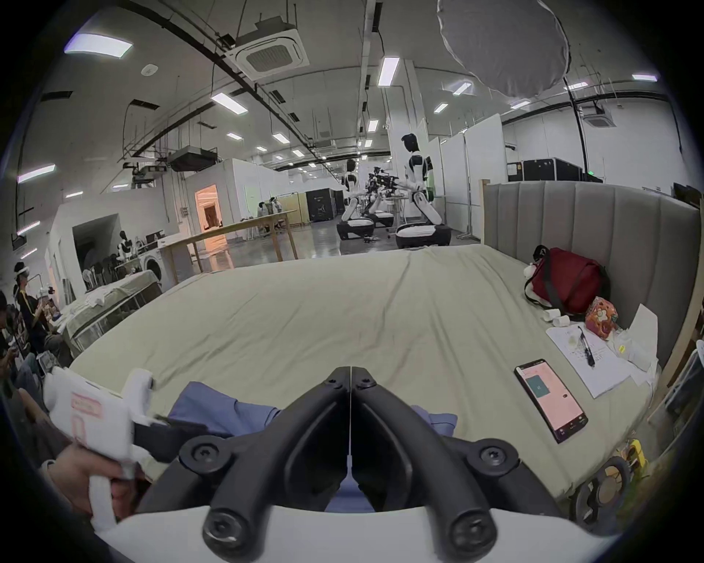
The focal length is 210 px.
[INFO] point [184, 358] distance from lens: 0.40 m
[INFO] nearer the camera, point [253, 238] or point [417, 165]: point [417, 165]
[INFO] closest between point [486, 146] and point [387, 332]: point [387, 332]
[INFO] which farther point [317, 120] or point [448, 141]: point [317, 120]
